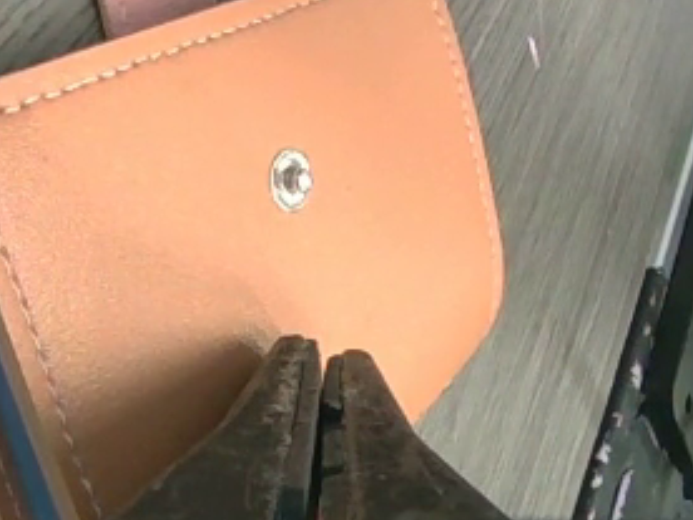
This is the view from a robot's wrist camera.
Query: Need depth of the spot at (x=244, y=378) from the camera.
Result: About 13.8 cm
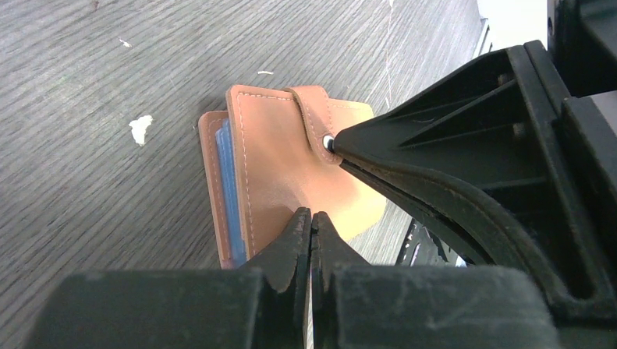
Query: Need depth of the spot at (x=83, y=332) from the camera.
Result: About 3.1 cm
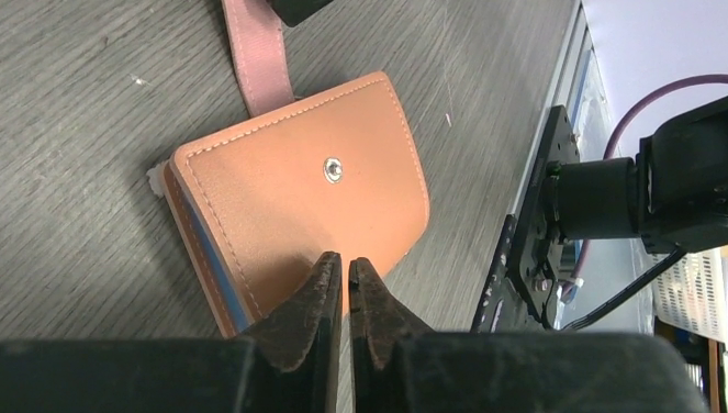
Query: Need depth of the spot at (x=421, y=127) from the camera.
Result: About 25.2 cm
